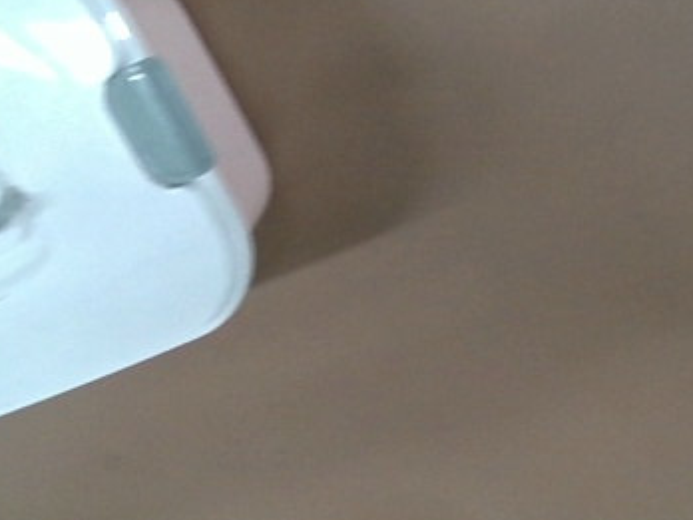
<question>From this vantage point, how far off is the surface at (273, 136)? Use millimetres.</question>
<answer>572 millimetres</answer>
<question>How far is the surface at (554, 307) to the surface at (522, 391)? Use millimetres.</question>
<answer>81 millimetres</answer>
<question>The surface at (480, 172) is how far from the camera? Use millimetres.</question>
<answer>549 millimetres</answer>
